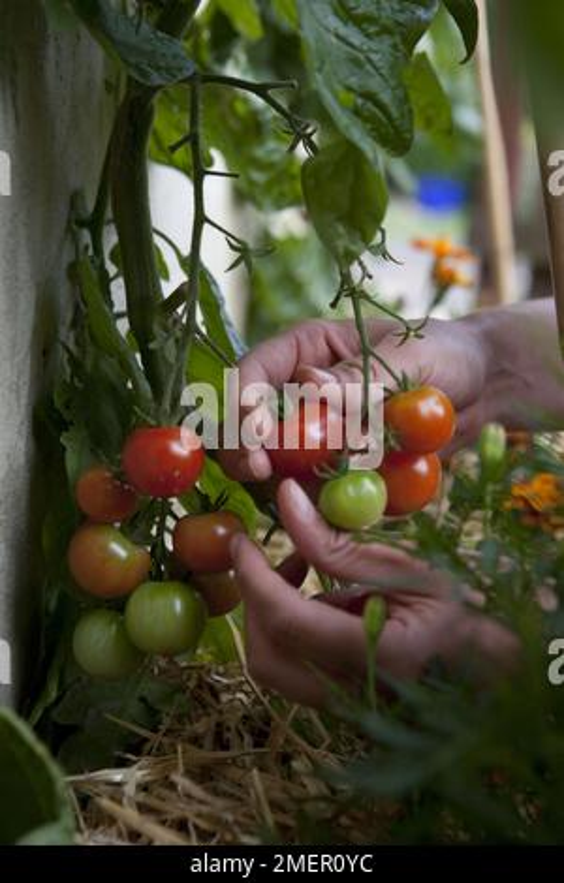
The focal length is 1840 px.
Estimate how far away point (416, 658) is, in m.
0.699
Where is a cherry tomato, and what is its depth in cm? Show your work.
Pixel: (162, 461)
Edge pixels: (123, 463), (203, 457)
Size in the image = √((203 - 123)² + (463 - 457)²) = 80 px
True size ≈ 3.3 cm
Distance from the camera = focal length × true size / size in the image = 1840 × 3.3 / 80 = 75.9 cm
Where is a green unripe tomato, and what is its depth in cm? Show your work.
Pixel: (166, 619)
Edge pixels: (126, 617), (205, 619)
Size in the image = √((205 - 126)² + (619 - 617)²) = 79 px
True size ≈ 3.3 cm
Distance from the camera = focal length × true size / size in the image = 1840 × 3.3 / 79 = 76.9 cm
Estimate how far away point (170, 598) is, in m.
0.775
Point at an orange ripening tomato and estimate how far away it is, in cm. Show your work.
Pixel: (106, 560)
Edge pixels: (70, 543), (143, 581)
Size in the image = √((143 - 70)² + (581 - 543)²) = 82 px
True size ≈ 3.5 cm
Distance from the camera = focal length × true size / size in the image = 1840 × 3.5 / 82 = 78.5 cm
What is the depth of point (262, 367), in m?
0.844
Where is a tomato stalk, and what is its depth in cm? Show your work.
Pixel: (194, 243)
Edge pixels: (172, 408), (198, 77)
Size in the image = √((198 - 172)² + (408 - 77)²) = 332 px
True size ≈ 14.3 cm
Distance from the camera = focal length × true size / size in the image = 1840 × 14.3 / 332 = 79.3 cm
